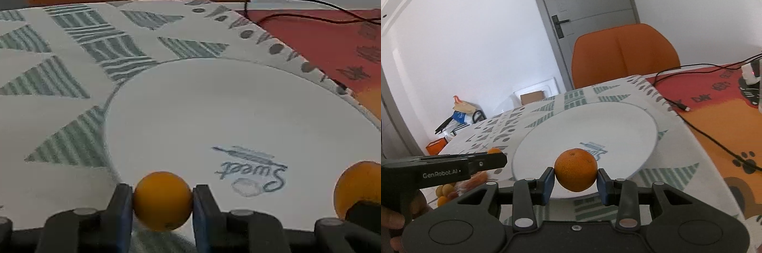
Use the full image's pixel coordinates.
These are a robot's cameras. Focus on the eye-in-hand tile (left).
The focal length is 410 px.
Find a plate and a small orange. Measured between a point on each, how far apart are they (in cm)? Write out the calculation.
Plate: pixel (257, 110), depth ≈ 31.8 cm
Small orange: pixel (162, 207), depth ≈ 13.9 cm
Gap in the image plane ≈ 7.9 cm
Depth gap = 31.8 - 13.9 = 17.9 cm
Total distance = √(gap in the image plane² + depth gap²) = √(7.9² + 17.9²) = 19.6 cm
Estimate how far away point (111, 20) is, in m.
0.454
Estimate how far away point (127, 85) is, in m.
0.276
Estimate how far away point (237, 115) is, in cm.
31.4
